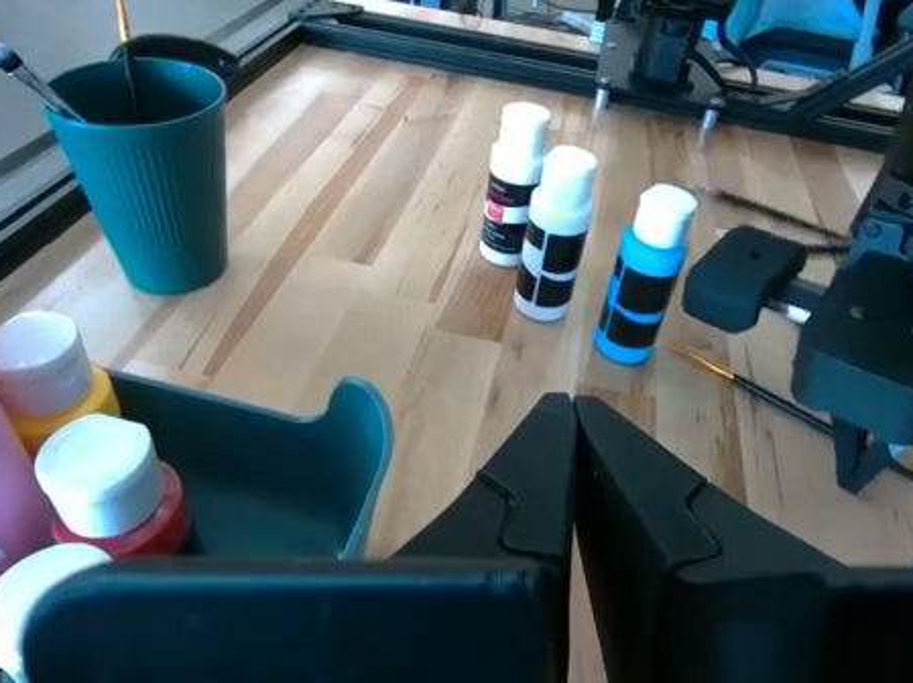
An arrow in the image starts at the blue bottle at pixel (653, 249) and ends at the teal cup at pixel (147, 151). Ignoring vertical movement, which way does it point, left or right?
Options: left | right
left
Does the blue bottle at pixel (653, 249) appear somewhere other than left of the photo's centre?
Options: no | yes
yes
